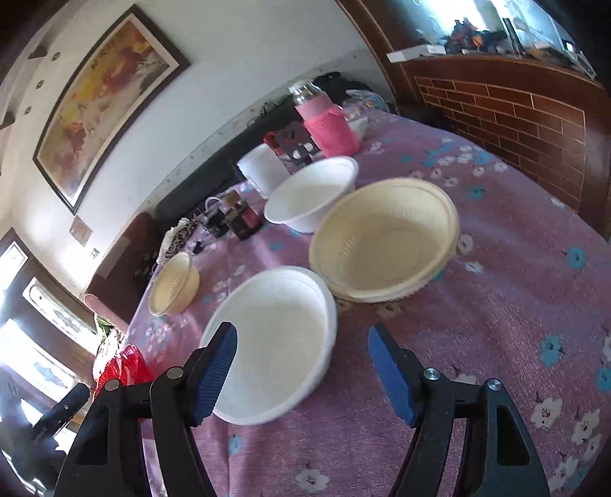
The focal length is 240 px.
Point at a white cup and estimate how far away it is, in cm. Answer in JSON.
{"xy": [262, 166], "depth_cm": 46.1}
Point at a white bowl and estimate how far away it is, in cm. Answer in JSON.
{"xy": [283, 314], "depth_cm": 24.3}
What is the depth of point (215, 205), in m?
0.535
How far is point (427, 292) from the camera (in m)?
0.186
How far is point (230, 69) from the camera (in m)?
1.192
